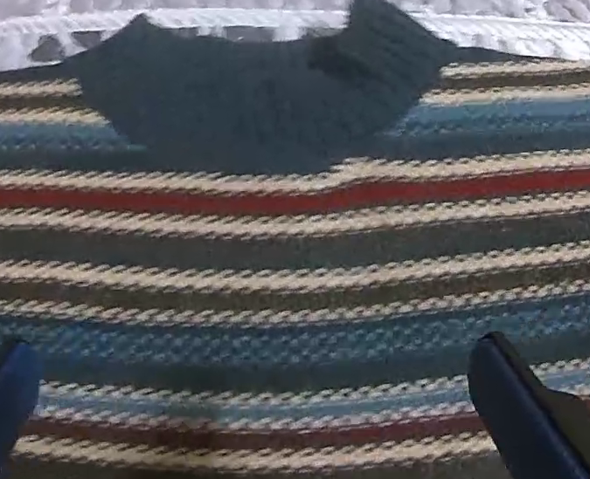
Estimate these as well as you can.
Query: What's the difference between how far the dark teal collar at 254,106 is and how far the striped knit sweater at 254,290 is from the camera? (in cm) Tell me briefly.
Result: Estimated 3.5 centimeters.
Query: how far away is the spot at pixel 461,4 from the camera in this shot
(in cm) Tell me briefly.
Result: The spot at pixel 461,4 sits about 29.2 centimeters away.
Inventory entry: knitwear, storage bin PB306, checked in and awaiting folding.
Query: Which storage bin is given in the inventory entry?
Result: The entry gives storage bin PB306.
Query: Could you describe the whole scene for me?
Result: A knit sweater with horizontal stripes in cream, red, blue, brown and dark green fills most of the view, with its dark ribbed collar near the top. Behind it, along the top edge, is a white lacy fabric. Two dark gripper fingers reach in from the lower left and lower right.
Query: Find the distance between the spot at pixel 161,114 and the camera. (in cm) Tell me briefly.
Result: It's about 24.1 centimeters away.
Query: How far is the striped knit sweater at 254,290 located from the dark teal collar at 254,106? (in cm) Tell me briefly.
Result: Around 8.8 centimeters.
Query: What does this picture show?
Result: It shows a striped knit garment with a dark collar lying flat, seen from above between two dark gripper fingers.
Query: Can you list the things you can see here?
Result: Striped sweater, white lacy cloth, two gripper fingers
